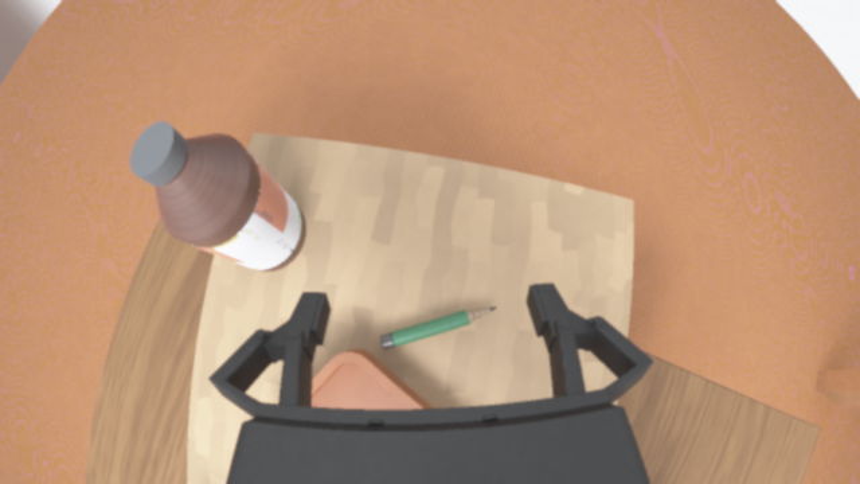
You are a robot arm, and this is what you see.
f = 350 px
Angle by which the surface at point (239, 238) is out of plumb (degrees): 0°
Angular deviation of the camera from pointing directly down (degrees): 13°
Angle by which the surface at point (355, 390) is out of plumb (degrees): 90°
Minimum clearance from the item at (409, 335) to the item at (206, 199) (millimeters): 97mm
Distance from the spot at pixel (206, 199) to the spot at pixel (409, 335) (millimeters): 171mm
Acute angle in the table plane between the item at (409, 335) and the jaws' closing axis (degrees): 15°
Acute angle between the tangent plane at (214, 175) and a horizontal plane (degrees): 56°
